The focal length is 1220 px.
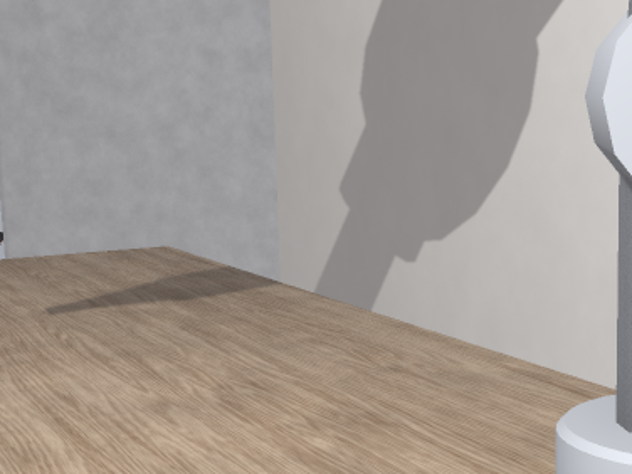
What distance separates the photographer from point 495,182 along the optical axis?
4.051 feet

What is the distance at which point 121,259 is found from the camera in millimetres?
1560

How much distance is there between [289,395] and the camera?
0.817 m

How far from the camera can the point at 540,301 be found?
46.24 inches
